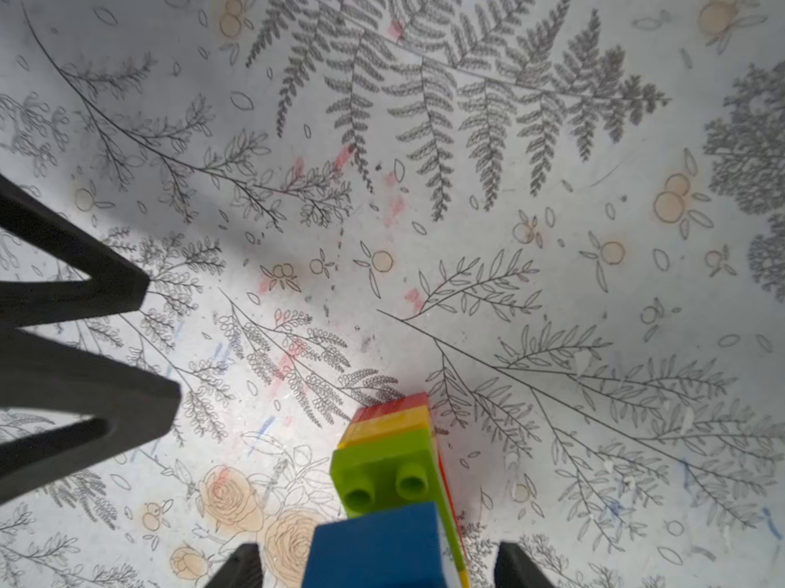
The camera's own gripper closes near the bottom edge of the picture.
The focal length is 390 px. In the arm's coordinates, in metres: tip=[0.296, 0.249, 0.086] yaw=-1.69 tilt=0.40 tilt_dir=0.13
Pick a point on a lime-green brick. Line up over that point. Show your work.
Lime-green brick: pixel (384, 472)
Going straight down, the gripper lands at: (379, 564)
Error right in the image ≈ -0.001 m
Error up in the image ≈ 0.014 m
Image right, in the arm's axes = (cos(yaw), sin(yaw)) = (cos(-1.69), sin(-1.69)) = (-0.119, -0.993)
Image up, in the arm's axes = (-sin(yaw), cos(yaw)) = (0.993, -0.119)
Move = error right × image right + error up × image up = -0.001 × (-0.119, -0.993) + 0.014 × (0.993, -0.119) = (0.014, -0.001) m
Goal = tip + move = (0.296, 0.249) + (0.014, -0.001) = (0.310, 0.248) m
Length of the move = √(0.014² + (-0.001)²) = 0.014 m
Lined up to begin with (within 0.02 m)? 0.014 < 0.02, so yes
